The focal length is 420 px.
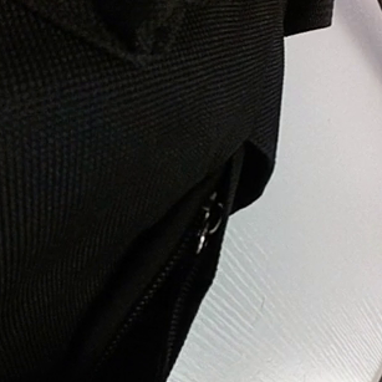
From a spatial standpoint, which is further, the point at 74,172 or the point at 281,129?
the point at 281,129

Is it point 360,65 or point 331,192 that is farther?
point 360,65

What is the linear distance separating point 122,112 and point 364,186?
0.826ft

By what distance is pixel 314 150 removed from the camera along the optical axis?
253 millimetres

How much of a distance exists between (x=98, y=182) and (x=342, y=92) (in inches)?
9.86

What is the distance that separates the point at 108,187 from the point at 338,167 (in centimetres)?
22.2

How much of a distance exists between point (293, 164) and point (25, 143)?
0.202 m

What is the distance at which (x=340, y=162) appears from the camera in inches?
10.53

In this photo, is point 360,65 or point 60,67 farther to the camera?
point 360,65

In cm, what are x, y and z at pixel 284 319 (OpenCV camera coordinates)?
(5.3, 7.1, 22.6)

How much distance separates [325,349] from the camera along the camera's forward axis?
0.246 m

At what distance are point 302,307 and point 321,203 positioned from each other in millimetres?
64

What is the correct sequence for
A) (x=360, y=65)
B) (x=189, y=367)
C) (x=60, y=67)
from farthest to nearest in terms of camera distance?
(x=360, y=65) → (x=189, y=367) → (x=60, y=67)

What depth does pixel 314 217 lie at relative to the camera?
0.247 meters

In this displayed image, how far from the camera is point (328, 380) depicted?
247 mm

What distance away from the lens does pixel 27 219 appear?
2.37 inches

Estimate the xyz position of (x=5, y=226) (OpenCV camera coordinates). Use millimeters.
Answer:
(-27, 5, 57)

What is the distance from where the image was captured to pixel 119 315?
0.294 ft

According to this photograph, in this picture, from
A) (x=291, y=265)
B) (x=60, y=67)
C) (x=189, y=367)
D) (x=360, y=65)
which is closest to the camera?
(x=60, y=67)

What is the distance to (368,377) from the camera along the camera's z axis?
0.274 m

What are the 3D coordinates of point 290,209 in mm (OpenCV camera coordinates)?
(56, 10, 236)

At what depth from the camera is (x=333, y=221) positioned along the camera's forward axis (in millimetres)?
258
